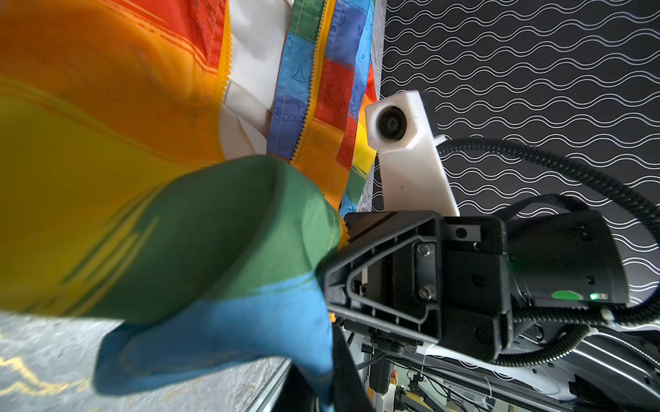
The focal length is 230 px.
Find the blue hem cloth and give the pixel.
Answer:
(213,339)

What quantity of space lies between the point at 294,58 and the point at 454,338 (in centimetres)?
21.2

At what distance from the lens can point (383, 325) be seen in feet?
0.349

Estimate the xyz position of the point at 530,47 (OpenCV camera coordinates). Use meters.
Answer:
(0.497, -0.330, 0.552)

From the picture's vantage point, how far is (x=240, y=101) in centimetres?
16.3

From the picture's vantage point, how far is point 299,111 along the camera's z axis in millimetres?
192

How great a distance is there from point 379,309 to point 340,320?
0.100 m

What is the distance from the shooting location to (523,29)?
557mm

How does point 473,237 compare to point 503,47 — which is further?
point 503,47

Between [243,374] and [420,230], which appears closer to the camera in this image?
[420,230]

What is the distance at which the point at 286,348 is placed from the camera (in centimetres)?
6.2

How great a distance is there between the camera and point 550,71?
1.767ft

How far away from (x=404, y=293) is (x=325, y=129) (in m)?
0.137

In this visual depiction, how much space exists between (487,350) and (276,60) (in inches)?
9.28

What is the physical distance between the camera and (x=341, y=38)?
0.199 m

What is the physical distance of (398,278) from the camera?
0.428ft

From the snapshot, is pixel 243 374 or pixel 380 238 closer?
pixel 380 238

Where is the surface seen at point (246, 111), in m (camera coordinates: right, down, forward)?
(-0.057, -0.057, 0.170)
